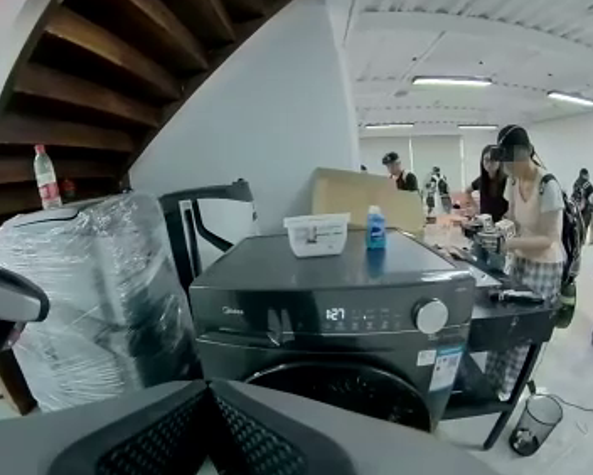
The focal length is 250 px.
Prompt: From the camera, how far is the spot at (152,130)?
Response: 1692 millimeters

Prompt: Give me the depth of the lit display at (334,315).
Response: 485 millimeters

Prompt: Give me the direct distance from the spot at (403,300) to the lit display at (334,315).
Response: 132 millimeters

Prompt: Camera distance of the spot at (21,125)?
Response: 701 millimeters

